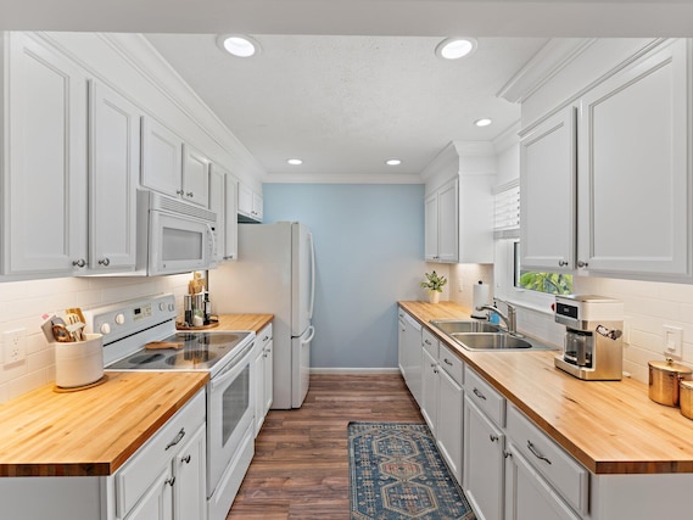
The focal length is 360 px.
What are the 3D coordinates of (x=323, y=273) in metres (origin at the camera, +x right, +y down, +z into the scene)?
(-0.29, 0.17, 4.52)

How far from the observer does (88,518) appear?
1.02m

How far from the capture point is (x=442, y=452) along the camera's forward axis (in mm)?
2527

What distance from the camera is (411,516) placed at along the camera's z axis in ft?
6.82

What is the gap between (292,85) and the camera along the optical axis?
6.93ft

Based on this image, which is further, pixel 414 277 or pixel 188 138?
pixel 414 277

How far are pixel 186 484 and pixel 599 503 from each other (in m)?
1.52

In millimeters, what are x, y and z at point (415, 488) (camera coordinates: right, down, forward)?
(452, 1488, 2319)

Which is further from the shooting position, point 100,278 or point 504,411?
point 100,278

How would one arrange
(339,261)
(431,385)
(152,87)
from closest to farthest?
(152,87) < (431,385) < (339,261)

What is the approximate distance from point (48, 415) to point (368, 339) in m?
3.53

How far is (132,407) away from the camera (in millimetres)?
1367

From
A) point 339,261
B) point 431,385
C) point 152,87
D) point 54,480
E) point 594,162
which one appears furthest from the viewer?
point 339,261

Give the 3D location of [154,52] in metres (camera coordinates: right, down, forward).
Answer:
(-0.93, -1.00, 1.75)

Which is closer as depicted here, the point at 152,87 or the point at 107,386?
the point at 107,386

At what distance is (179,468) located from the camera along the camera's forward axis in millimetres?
1468

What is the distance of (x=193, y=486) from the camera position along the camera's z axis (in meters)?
1.61

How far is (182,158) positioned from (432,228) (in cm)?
277

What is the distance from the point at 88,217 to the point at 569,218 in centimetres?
204

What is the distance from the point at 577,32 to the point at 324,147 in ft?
8.34

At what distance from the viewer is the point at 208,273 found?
11.2 ft

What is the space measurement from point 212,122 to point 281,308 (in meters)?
1.72

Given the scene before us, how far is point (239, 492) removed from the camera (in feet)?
7.52
